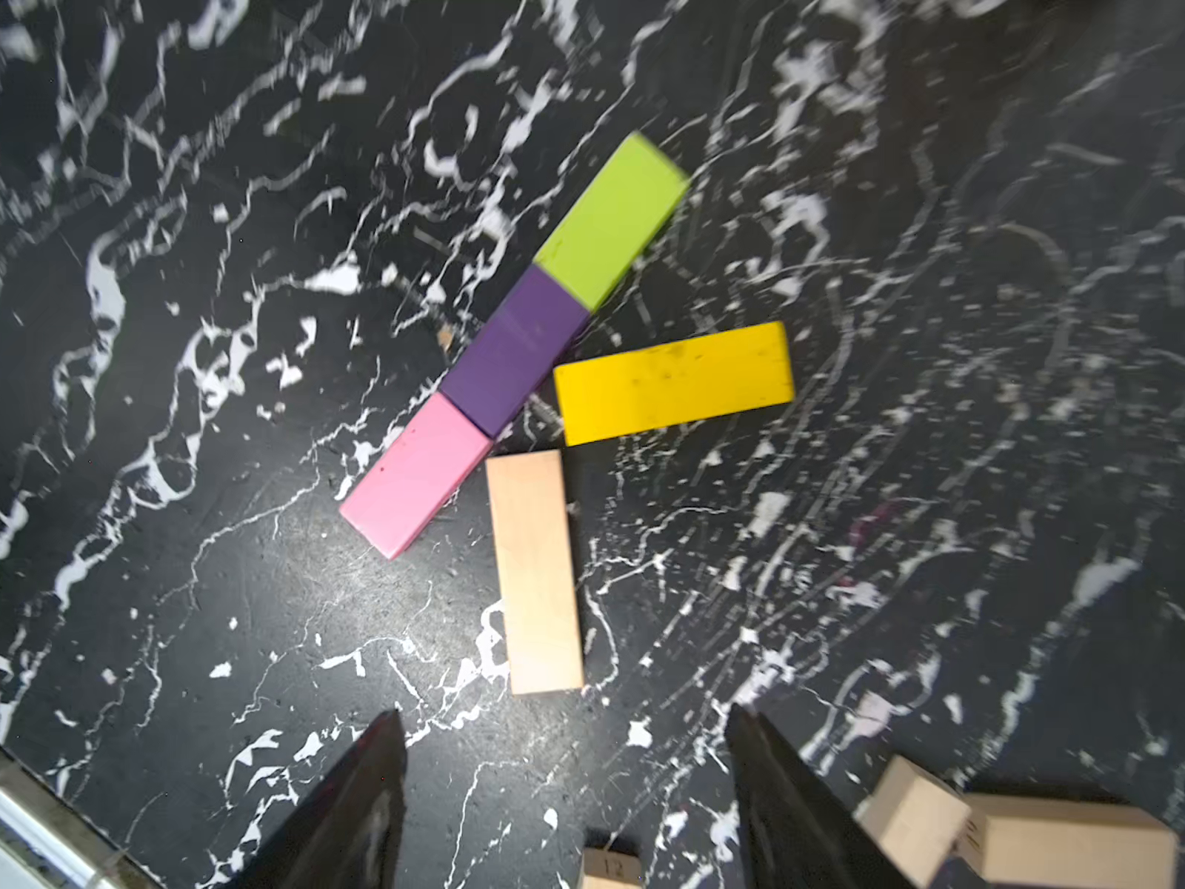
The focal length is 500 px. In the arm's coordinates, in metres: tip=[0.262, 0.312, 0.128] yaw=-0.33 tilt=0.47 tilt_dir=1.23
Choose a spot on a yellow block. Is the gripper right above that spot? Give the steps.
Yellow block: pixel (700, 378)
Where the gripper would land: (574, 591)
Offset right in the image ≈ 0.048 m
Offset up in the image ≈ 0.078 m
Image right, in the arm's axes = (cos(yaw), sin(yaw)) = (cos(-0.33), sin(-0.33)) = (0.946, -0.324)
Image up, in the arm's axes = (-sin(yaw), cos(yaw)) = (0.324, 0.946)
Move = offset right × image right + offset up × image up = 0.048 × (0.946, -0.324) + 0.078 × (0.324, 0.946) = (0.071, 0.058) m
Target = tip + move = (0.262, 0.312) + (0.071, 0.058) = (0.333, 0.370) m
Length of the move = √(0.071² + 0.058²) = 0.092 m
Lined up (within 0.02 m)? 0.092 ≥ 0.02, so no
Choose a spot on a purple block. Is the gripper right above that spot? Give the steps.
Purple block: pixel (517, 347)
Where the gripper would land: (574, 591)
Offset right in the image ≈ -0.023 m
Offset up in the image ≈ 0.088 m
Image right, in the arm's axes = (cos(yaw), sin(yaw)) = (cos(-0.33), sin(-0.33)) = (0.946, -0.324)
Image up, in the arm's axes = (-sin(yaw), cos(yaw)) = (0.324, 0.946)
Move = offset right × image right + offset up × image up = -0.023 × (0.946, -0.324) + 0.088 × (0.324, 0.946) = (0.007, 0.091) m
Target = tip + move = (0.262, 0.312) + (0.007, 0.091) = (0.269, 0.403) m
Length of the move = √(0.007² + 0.091²) = 0.091 m
Lined up (within 0.02 m)? 0.091 ≥ 0.02, so no
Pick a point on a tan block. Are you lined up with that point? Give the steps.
Tan block: pixel (912, 819)
Where the gripper would land: (574, 591)
Offset right in the image ≈ 0.135 m
Offset up in the image ≈ -0.084 m
Image right, in the arm's axes = (cos(yaw), sin(yaw)) = (cos(-0.33), sin(-0.33)) = (0.946, -0.324)
Image up, in the arm's axes = (-sin(yaw), cos(yaw)) = (0.324, 0.946)
Move = offset right × image right + offset up × image up = 0.135 × (0.946, -0.324) + (-0.084) × (0.324, 0.946) = (0.100, -0.123) m
Target = tip + move = (0.262, 0.312) + (0.100, -0.123) = (0.362, 0.189) m
Length of the move = √(0.100² + (-0.123)²) = 0.159 m
Lined up (within 0.02 m)? 0.159 ≥ 0.02, so no
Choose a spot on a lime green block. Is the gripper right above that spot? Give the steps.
Lime green block: pixel (626, 205)
Where the gripper would land: (574, 591)
Offset right in the image ≈ 0.019 m
Offset up in the image ≈ 0.140 m
Image right, in the arm's axes = (cos(yaw), sin(yaw)) = (cos(-0.33), sin(-0.33)) = (0.946, -0.324)
Image up, in the arm's axes = (-sin(yaw), cos(yaw)) = (0.324, 0.946)
Move = offset right × image right + offset up × image up = 0.019 × (0.946, -0.324) + 0.140 × (0.324, 0.946) = (0.063, 0.126) m
Target = tip + move = (0.262, 0.312) + (0.063, 0.126) = (0.325, 0.438) m
Length of the move = √(0.063² + 0.126²) = 0.141 m
Lined up (within 0.02 m)? 0.141 ≥ 0.02, so no
